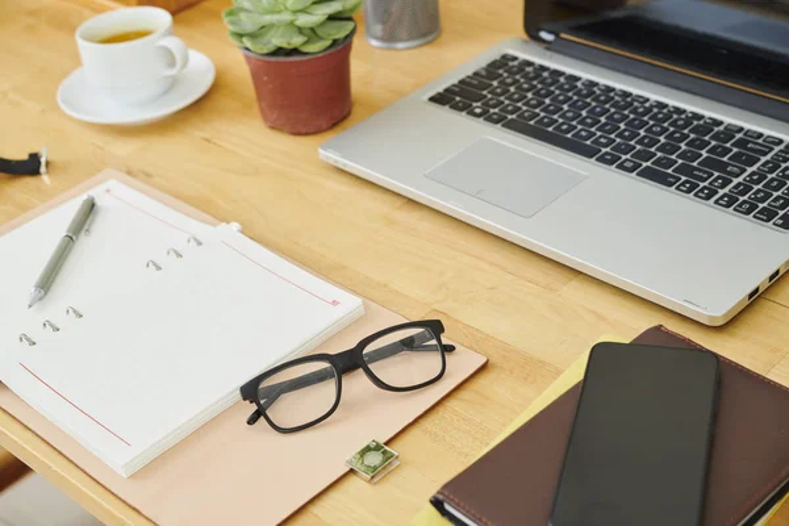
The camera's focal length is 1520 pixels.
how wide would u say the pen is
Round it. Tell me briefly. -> It measures about 1 centimetre.
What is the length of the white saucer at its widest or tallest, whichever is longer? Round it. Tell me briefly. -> My estimate is 14 centimetres.
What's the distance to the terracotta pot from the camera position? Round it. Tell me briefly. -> 133 centimetres from the camera.
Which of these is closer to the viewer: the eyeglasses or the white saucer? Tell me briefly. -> The eyeglasses is in front.
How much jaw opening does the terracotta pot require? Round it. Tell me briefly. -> About 8 centimetres.
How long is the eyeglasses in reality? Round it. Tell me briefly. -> Estimated 15 centimetres.
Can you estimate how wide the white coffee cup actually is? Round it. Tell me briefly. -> 9 centimetres, roughly.
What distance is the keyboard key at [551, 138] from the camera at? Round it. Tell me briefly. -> It's roughly 128 centimetres from the lens.
